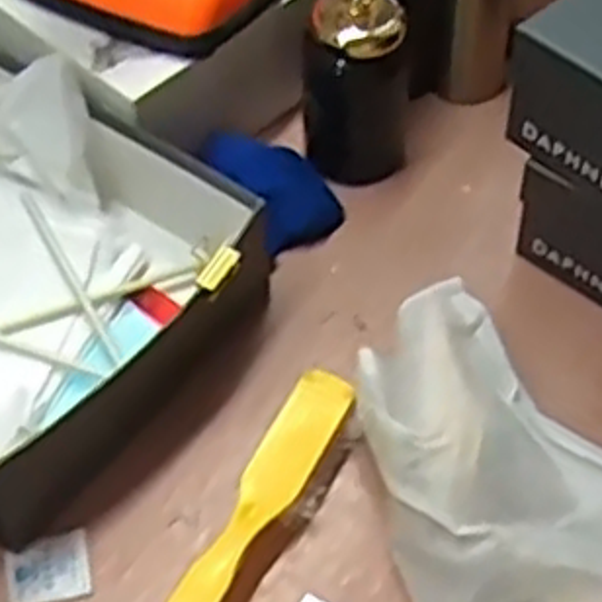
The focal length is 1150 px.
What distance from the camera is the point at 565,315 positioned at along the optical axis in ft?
2.685

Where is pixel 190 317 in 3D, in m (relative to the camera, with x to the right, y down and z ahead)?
(-0.077, 0.012, 0.809)

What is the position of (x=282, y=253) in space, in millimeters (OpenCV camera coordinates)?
(-13, -35, 848)

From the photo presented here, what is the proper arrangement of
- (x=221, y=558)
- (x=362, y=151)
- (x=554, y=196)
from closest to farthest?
1. (x=221, y=558)
2. (x=554, y=196)
3. (x=362, y=151)

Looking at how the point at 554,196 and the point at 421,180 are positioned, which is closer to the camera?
the point at 554,196

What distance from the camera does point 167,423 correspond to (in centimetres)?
82.6

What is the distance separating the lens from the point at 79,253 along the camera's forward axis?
80.1 cm

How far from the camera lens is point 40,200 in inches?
31.83

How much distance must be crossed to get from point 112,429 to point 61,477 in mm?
48

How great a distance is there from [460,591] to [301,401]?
0.163 m

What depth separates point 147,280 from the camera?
0.819 metres

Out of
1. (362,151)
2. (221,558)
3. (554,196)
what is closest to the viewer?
(221,558)

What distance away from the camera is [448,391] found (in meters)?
0.668

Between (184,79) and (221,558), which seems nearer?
(221,558)

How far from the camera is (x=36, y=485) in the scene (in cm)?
79.5

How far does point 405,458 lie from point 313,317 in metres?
0.191

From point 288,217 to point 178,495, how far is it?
0.222 m

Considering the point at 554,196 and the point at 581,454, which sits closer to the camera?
the point at 581,454

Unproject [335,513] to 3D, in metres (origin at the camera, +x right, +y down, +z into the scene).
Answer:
(0.022, 0.135, 0.730)

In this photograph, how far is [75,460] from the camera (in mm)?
807

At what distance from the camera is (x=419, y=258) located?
2.788 feet

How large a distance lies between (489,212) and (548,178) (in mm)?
96

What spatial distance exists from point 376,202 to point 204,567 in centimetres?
33.4
